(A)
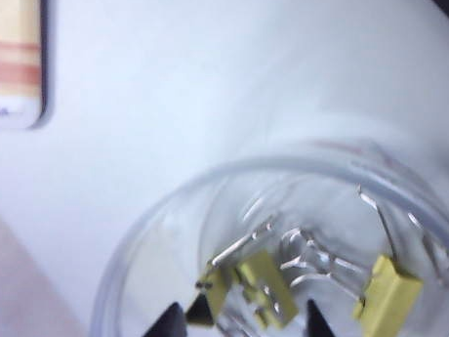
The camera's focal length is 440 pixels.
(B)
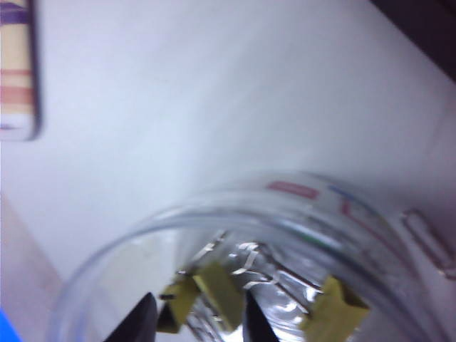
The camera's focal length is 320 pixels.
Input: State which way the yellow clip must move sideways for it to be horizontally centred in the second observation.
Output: left
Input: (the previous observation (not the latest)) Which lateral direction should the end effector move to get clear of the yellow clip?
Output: left
